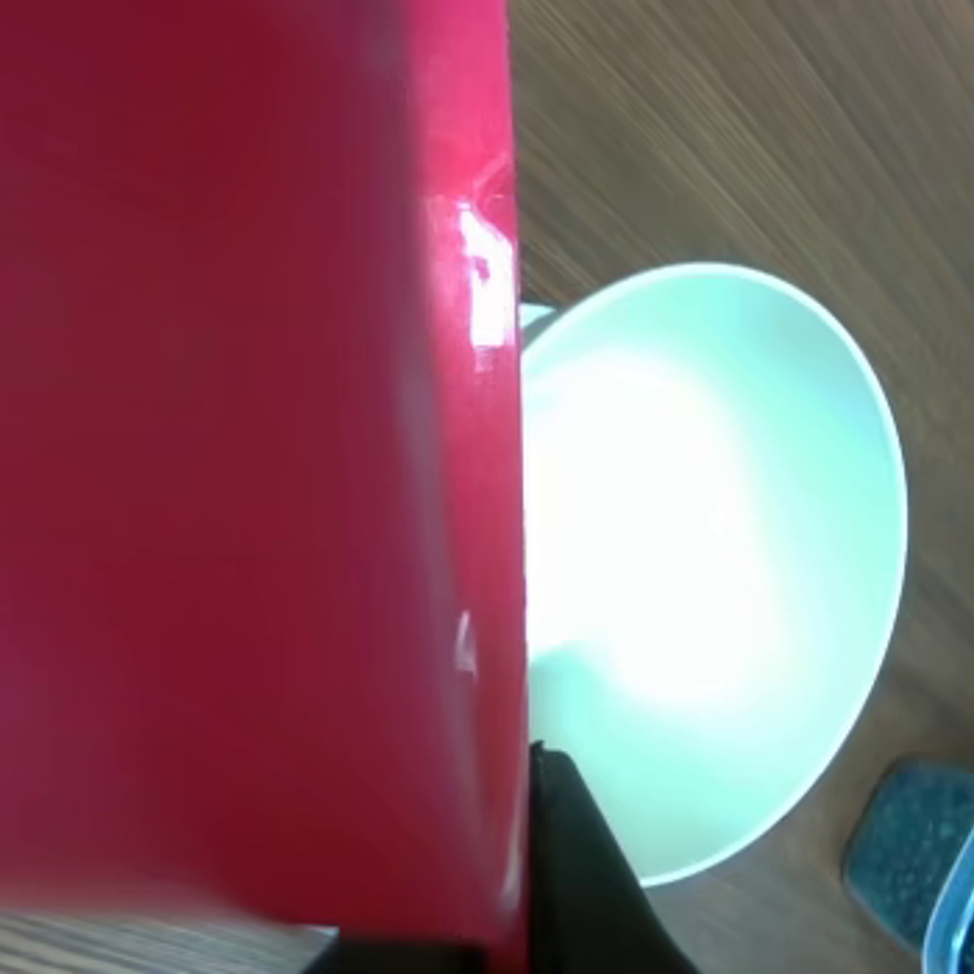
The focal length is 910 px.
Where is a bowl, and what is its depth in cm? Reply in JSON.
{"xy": [727, 569], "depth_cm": 31.2}
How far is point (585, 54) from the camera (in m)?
0.32
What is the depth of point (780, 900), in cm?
43.8
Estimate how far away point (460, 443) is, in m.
0.09
